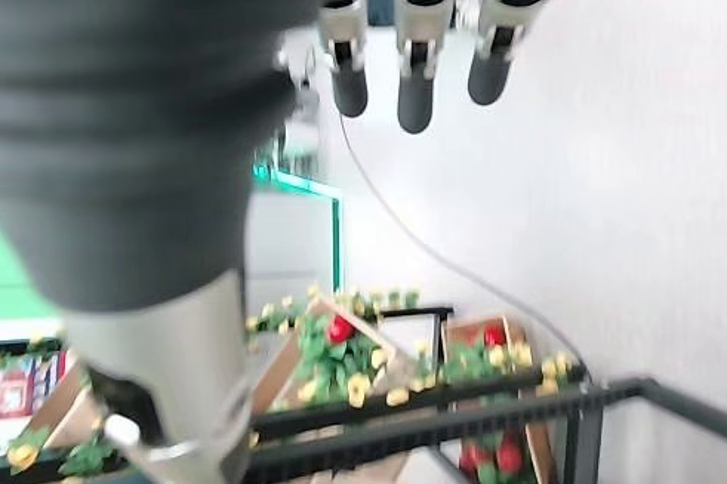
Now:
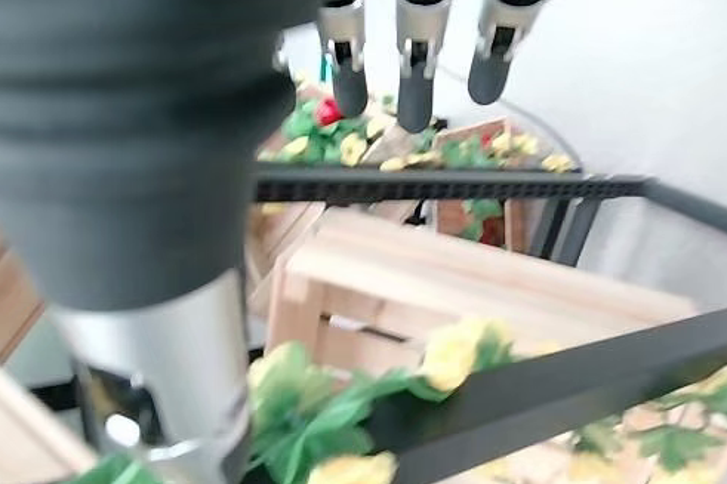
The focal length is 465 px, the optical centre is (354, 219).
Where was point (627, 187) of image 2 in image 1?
[625, 391]
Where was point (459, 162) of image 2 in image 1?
[461, 378]
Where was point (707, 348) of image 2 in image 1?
out of view
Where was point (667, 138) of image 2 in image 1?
[651, 337]
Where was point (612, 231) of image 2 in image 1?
[627, 428]
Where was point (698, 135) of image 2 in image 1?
[678, 336]
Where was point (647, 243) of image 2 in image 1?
[663, 442]
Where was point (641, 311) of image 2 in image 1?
out of view
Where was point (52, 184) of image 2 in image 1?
on the gripper
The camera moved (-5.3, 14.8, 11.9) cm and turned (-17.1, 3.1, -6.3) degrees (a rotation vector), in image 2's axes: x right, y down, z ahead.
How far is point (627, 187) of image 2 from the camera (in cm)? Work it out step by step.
Match in image 1: (625, 391)
Lens distortion: small
Corrected for the turn = (625, 391) rotated by (17.1, -3.1, 6.3) degrees = (564, 267)
Disparity in y = 267 − 187 = 80 px
Pixels from centre = 267 − 219 = 48 px
Depth = (focal length × move down − pixels from centre × move ahead) / disparity = (465 × 14.8 − 48 × 11.9) / 80 = (6882 − 571.2) / 80 = 6310.8 / 80 = 78.9 cm
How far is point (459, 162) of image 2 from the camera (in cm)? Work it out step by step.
Match in image 1: (461, 378)
Lens distortion: small
Corrected for the turn = (461, 378) rotated by (17.1, -3.1, 6.3) degrees = (420, 241)
Disparity in y = 241 − 162 = 79 px
Pixels from centre = 241 − 219 = 22 px
Depth = (focal length × move down − pixels from centre × move ahead) / disparity = (465 × 14.8 − 22 × 11.9) / 79 = (6882 − 261.8) / 79 = 6620.2 / 79 = 83.8 cm
